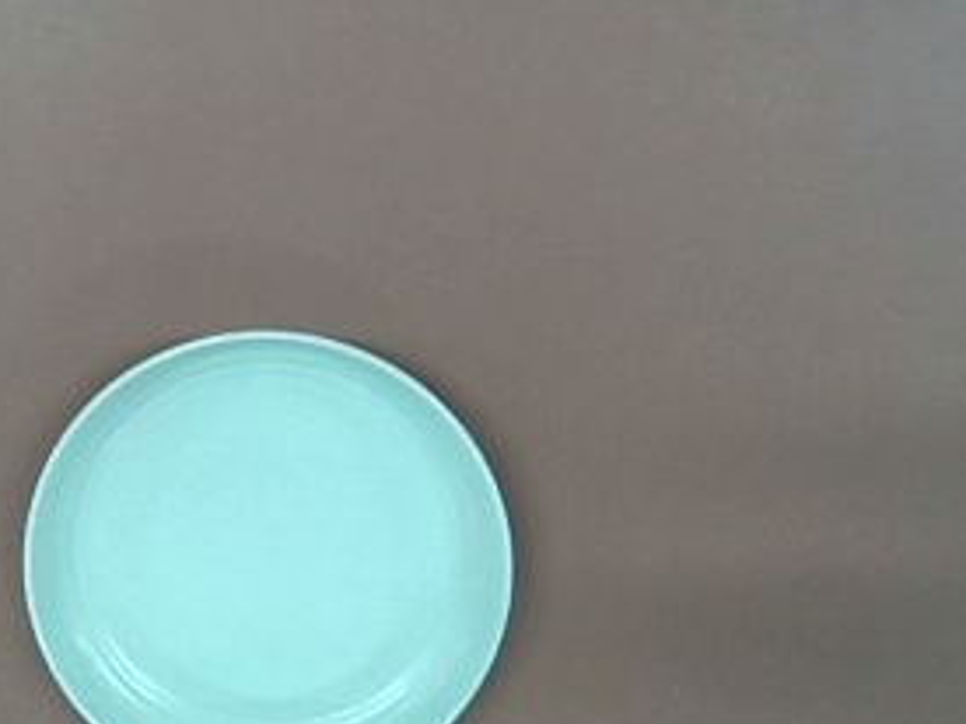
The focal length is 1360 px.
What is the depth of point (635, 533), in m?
0.561
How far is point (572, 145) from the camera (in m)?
0.539
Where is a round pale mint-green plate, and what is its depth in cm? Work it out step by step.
Pixel: (271, 564)
Edges: (22, 564), (512, 564)
Apparent size = 512 - 22 = 490 px
Actual size ≈ 19.9 cm
Depth = focal length · actual size / apparent size = 1360 · 19.9 / 490 = 55.2 cm
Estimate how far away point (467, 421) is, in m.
0.558
